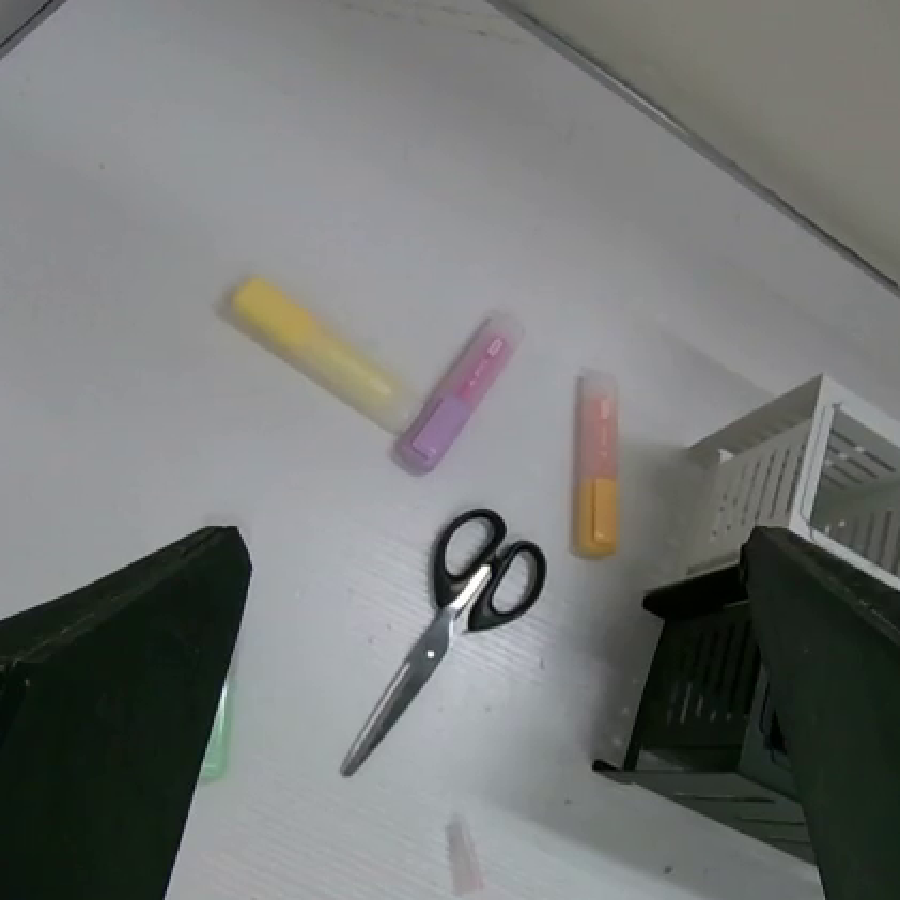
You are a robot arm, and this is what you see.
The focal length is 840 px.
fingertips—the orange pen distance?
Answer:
0.350 metres.
